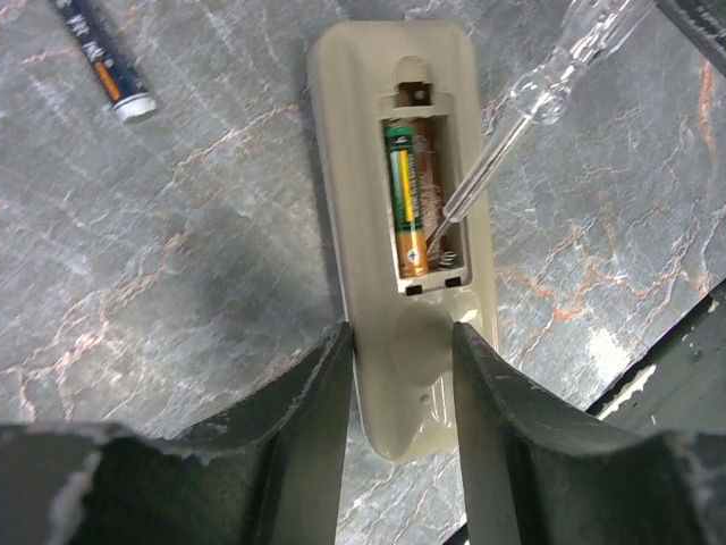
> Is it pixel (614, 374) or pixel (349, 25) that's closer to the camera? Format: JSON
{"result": "pixel (349, 25)"}
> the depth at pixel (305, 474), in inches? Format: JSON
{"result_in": 3.2}
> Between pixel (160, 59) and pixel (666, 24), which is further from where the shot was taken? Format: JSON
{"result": "pixel (666, 24)"}
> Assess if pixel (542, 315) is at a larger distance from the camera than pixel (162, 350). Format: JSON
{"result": true}
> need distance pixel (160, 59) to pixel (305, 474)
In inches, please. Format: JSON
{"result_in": 4.6}
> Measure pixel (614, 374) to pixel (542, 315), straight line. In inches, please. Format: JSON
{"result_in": 1.8}
